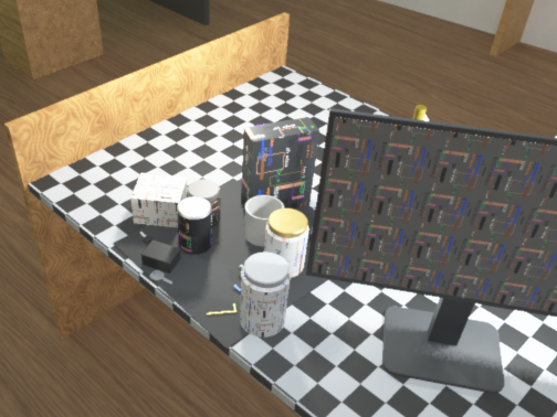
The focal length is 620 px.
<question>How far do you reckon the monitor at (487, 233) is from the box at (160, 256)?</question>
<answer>approx. 2.1 ft</answer>
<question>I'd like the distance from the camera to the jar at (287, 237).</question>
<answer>approx. 4.1 ft</answer>
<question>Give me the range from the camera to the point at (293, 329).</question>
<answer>approx. 4.0 ft</answer>
